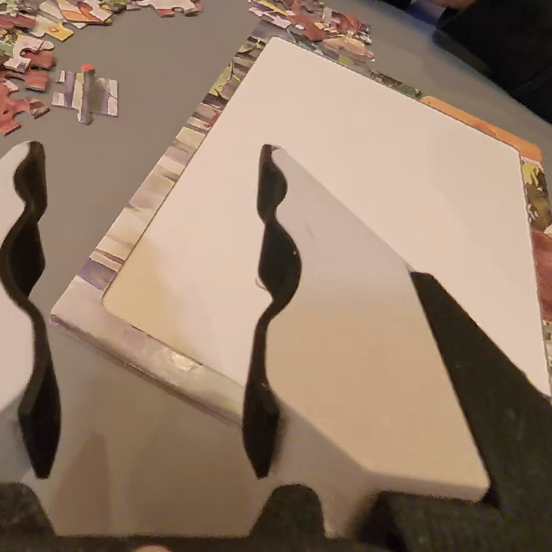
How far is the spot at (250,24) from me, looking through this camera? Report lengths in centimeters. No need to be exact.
~38 cm.
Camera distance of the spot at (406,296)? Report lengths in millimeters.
~95 mm.
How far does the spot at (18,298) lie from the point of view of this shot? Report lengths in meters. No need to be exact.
~0.08 m.
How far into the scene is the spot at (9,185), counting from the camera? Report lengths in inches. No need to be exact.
~4 in.
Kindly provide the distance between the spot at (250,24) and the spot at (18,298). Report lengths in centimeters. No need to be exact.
~35 cm.
